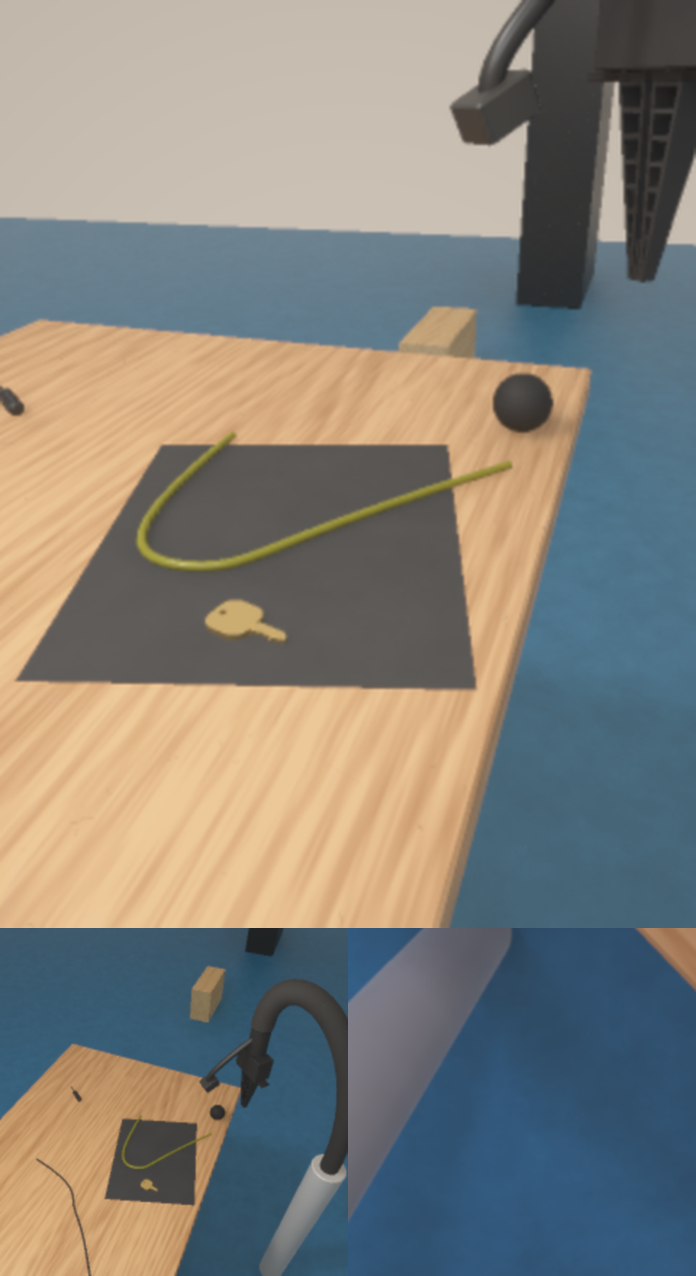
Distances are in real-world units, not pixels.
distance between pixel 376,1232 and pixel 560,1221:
277 mm.
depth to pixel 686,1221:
1133 mm.
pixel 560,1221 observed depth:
1165 mm.
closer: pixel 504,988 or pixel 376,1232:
Pixel 504,988.
